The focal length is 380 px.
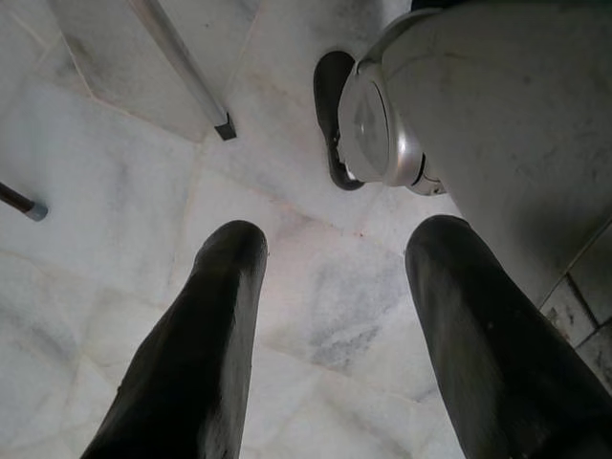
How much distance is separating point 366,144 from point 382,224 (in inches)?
13.31

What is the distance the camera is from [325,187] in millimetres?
579

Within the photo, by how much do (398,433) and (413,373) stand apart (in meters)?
0.13

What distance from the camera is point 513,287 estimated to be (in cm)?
6.9

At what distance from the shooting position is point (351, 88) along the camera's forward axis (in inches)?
11.79

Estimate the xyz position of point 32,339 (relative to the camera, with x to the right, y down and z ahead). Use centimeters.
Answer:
(-48.1, 18.9, 65.7)

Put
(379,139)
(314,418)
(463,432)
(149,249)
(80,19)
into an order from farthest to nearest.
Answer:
(314,418)
(149,249)
(80,19)
(379,139)
(463,432)

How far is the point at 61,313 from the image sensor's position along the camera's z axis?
2.110ft

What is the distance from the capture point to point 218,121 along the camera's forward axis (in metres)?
0.55

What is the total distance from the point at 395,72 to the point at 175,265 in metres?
0.51

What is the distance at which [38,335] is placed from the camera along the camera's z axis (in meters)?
0.66

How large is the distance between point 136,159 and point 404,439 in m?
0.67

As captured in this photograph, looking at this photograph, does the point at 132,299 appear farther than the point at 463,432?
Yes

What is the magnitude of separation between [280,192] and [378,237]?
0.17 m

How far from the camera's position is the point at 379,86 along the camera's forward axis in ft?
0.75

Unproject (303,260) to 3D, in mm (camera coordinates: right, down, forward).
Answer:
(-10, 47, 611)

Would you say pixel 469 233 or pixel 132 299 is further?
pixel 132 299

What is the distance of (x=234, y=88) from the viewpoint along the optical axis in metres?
0.54

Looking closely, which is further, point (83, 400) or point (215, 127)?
point (83, 400)

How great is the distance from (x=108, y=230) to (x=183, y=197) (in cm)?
13.6

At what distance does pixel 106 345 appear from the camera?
660 millimetres

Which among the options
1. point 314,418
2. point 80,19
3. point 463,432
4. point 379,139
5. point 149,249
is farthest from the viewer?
point 314,418

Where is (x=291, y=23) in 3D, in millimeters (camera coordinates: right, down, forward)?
(-25, -278, 512)
